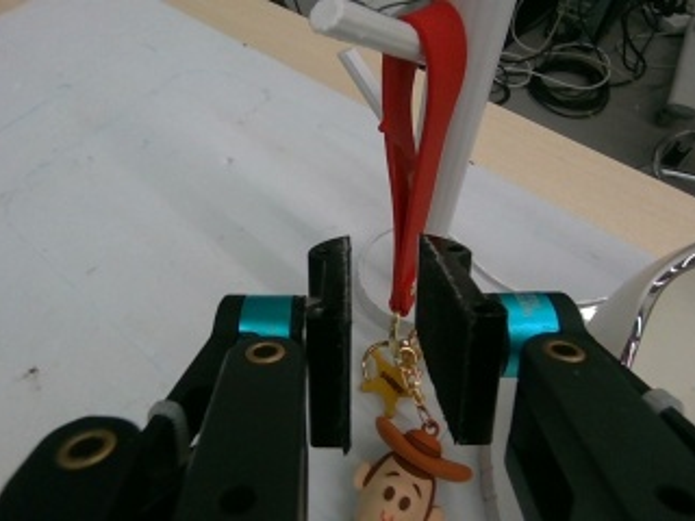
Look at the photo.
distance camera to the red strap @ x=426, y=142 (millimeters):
127
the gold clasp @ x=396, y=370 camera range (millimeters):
201
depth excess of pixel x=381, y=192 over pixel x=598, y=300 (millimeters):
40
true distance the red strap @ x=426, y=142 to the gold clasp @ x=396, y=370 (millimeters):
107
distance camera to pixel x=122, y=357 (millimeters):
220
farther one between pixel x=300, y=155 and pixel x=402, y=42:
pixel x=300, y=155
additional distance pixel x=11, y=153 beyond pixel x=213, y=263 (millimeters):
46
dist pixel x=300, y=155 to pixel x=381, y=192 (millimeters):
57
